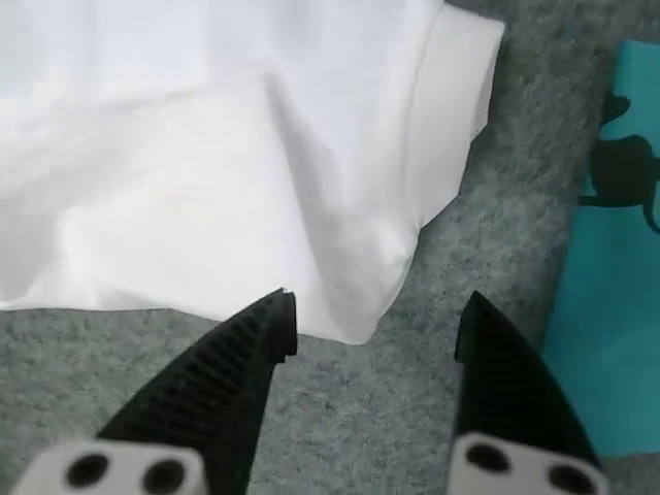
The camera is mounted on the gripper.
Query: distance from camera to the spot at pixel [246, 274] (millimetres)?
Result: I'd estimate 183 millimetres.
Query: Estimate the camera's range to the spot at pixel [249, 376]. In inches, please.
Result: The depth is 3.9 inches.
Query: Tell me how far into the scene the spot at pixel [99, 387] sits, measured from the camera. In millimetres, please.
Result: That's 214 millimetres.
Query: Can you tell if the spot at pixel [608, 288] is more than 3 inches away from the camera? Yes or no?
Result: Yes
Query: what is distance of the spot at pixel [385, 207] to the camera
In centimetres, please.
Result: About 16.8 centimetres from the camera.
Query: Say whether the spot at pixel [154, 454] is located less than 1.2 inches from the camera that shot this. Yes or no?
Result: No
